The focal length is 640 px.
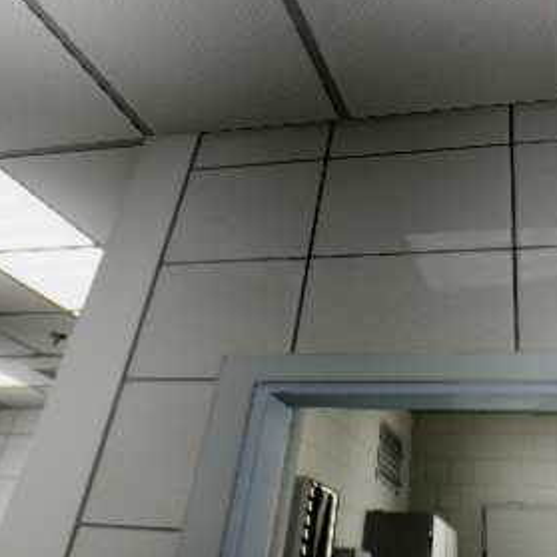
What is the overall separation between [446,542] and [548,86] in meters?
4.46

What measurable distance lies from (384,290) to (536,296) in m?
0.56

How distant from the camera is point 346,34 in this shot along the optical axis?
93.2 inches

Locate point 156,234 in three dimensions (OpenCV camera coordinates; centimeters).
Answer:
(-50, -21, 294)

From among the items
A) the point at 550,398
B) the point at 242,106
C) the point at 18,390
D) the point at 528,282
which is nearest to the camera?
the point at 550,398

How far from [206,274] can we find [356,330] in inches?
28.3

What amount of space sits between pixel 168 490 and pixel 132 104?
1.66 m

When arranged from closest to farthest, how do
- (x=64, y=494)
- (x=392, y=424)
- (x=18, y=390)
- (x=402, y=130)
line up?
1. (x=64, y=494)
2. (x=402, y=130)
3. (x=392, y=424)
4. (x=18, y=390)

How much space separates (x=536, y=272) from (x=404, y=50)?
1.00 meters

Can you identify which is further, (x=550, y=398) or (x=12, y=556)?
(x=12, y=556)

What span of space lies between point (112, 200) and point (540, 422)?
5.00 m

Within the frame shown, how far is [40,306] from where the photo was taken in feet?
18.8

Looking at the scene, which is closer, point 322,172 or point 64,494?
point 64,494

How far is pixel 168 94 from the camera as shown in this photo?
9.59 feet

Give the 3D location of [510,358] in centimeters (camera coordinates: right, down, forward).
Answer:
(77, 26, 207)

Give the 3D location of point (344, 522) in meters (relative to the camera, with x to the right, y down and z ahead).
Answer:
(0.55, 1.78, 5.12)

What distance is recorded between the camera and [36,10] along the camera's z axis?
262 cm

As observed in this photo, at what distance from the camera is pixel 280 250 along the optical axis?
8.77 ft

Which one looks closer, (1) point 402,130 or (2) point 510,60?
(2) point 510,60

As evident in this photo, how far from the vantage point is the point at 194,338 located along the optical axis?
2.64 metres

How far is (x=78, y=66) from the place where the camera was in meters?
2.87

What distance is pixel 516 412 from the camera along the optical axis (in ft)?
21.9

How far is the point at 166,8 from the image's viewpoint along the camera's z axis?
8.03ft
